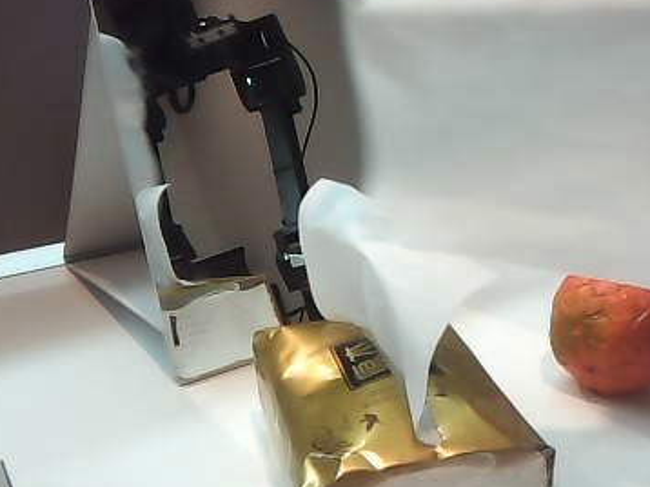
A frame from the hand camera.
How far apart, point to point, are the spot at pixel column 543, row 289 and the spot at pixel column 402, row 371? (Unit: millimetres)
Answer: 294 mm.
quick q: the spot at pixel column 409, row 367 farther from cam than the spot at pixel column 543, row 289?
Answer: Nope.
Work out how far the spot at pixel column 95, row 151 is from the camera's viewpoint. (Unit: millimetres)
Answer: 535 mm.
